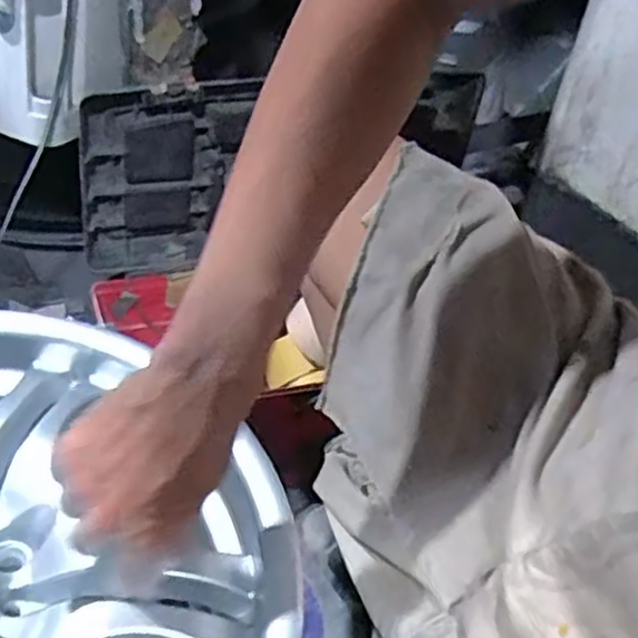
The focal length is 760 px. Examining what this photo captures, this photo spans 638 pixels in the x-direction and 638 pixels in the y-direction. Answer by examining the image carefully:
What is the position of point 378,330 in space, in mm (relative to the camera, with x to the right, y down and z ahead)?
(39, 8, 524)

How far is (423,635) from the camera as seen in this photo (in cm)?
42.7

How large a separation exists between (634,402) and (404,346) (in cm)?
15.9

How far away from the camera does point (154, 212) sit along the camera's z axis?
30.15 inches

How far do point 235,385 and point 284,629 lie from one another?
0.471ft

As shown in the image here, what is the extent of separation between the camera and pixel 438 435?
1.608ft

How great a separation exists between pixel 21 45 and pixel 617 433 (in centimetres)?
54.1

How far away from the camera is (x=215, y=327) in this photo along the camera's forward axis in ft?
1.24

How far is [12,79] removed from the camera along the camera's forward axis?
650 mm

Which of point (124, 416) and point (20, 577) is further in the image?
point (20, 577)

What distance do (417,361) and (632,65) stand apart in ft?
1.04

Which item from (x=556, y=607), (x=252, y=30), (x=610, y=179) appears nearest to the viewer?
(x=556, y=607)

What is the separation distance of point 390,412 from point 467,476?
0.07m

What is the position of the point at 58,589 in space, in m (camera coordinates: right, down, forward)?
(-0.158, 0.165, 0.448)

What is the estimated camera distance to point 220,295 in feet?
1.24

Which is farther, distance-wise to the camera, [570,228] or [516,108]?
[516,108]

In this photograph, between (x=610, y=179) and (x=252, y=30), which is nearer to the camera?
(x=610, y=179)

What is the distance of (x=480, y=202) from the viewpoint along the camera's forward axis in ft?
1.74

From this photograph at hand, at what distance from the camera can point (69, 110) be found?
689 millimetres

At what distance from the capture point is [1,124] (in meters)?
0.68

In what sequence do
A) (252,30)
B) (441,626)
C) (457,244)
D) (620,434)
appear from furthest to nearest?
(252,30)
(457,244)
(441,626)
(620,434)

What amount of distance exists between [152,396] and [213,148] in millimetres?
426

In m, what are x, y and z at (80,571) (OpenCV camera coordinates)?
(-0.142, 0.151, 0.440)
